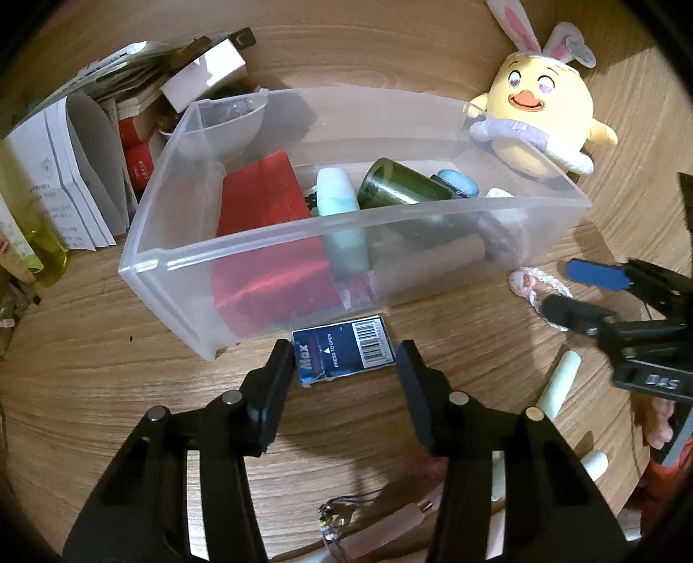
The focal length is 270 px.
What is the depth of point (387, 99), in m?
0.19
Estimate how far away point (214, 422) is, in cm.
6.2
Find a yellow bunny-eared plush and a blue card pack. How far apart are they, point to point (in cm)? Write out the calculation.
Yellow bunny-eared plush: pixel (537, 90), depth ≈ 18.4 cm
Blue card pack: pixel (345, 348), depth ≈ 12.5 cm
Gap across the image ≈ 33.2 cm
Depth gap = 18.4 - 12.5 = 5.9 cm
Distance = sqrt(gap across the image^2 + depth gap^2) = sqrt(33.2^2 + 5.9^2) = 33.7 cm
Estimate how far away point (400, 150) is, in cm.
23.5
